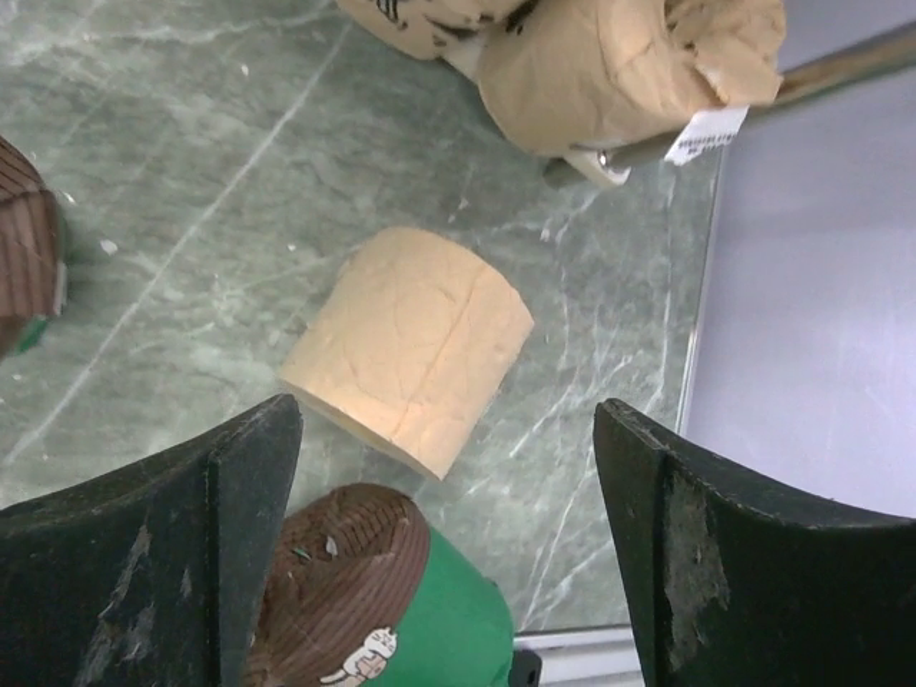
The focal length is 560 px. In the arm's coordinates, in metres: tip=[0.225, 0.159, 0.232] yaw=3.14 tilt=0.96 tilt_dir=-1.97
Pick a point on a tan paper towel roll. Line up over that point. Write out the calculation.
Tan paper towel roll: at (418, 335)
Going straight down, the gripper lands at: (318, 365)
Offset right in the image: about 0.044 m
Offset up in the image: about 0.015 m
Image right, in the arm's axes = (cos(yaw), sin(yaw)) = (cos(3.14), sin(3.14)) = (-1.000, 0.002)
Image up, in the arm's axes = (-sin(yaw), cos(yaw)) = (-0.002, -1.000)
Move = offset right * image right + offset up * image up = 0.044 * (-1.000, 0.002) + 0.015 * (-0.002, -1.000) = (-0.044, -0.015) m
Target = tip + move = (0.225, 0.159) + (-0.044, -0.015) = (0.181, 0.144) m
Length of the move = sqrt((-0.044)^2 + (-0.015)^2) = 0.046 m
Lined up already (within 0.02 m)? 0.046 >= 0.02, so no
